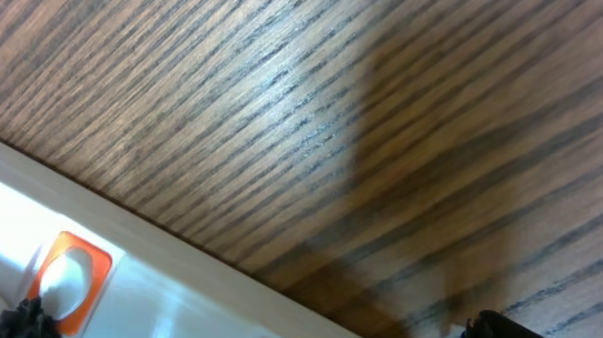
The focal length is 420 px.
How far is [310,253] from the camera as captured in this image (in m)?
0.109

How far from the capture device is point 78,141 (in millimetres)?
113

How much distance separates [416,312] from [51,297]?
90 millimetres

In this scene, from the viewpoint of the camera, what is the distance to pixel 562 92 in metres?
0.094

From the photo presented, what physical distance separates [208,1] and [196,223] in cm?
5.7

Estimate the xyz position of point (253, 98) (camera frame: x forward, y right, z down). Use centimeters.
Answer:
(10.3, -1.2, -1.7)

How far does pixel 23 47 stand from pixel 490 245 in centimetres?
13.2

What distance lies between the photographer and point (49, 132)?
0.113 m

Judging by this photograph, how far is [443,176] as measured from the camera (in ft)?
0.330

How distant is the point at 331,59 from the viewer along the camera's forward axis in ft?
0.326

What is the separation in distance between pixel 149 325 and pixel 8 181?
2.02 inches

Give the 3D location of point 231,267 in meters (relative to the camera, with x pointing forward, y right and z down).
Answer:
(0.113, -0.019, 0.027)

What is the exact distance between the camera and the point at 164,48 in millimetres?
104

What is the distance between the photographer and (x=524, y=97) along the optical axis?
9.5 centimetres

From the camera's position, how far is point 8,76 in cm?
11.2

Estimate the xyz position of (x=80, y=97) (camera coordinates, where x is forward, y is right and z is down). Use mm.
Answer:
(110, -60, -20)

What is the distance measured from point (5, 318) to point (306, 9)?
3.60 inches

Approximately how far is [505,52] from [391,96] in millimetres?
25
